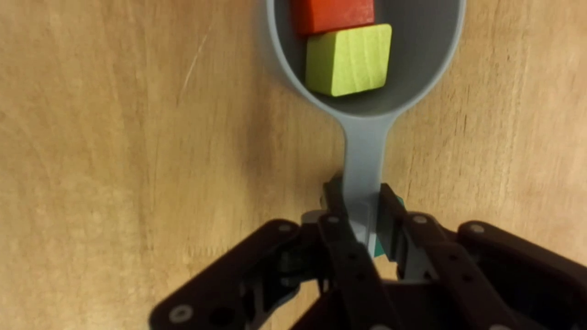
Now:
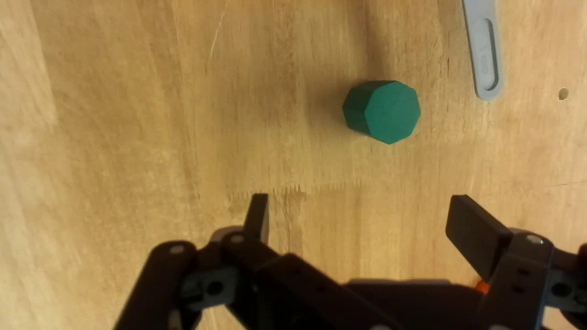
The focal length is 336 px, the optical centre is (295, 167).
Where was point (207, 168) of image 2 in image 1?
[167, 216]
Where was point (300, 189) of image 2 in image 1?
hidden
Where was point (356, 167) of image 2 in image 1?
hidden
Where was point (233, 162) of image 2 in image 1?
[198, 210]
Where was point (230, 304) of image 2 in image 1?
on the gripper
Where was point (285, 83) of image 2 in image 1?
[271, 125]
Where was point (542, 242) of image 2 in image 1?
on the gripper
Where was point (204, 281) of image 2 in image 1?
on the gripper
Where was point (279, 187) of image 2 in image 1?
hidden
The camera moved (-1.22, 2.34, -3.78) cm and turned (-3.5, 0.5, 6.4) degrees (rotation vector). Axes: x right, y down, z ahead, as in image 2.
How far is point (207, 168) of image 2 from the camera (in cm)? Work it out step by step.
Same point in image 1: (167, 216)
Lens distortion: small
With the camera's turn undone = (167, 216) rotated by (3.5, -0.5, -6.4) degrees = (170, 209)
Parallax in y = 209 - 168 = 41 px
Pixels from centre = 209 - 167 = 42 px
Depth = (focal length * move down - pixels from centre * move ahead) / parallax = (336 * 2.34 - 42 * (-3.78)) / 41 = (786.24 - (-158.76)) / 41 = 945 / 41 = 23.0 cm
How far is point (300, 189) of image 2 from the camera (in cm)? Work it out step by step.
Same point in image 1: hidden, so can't triangulate
Depth by eye: about 25.1 cm
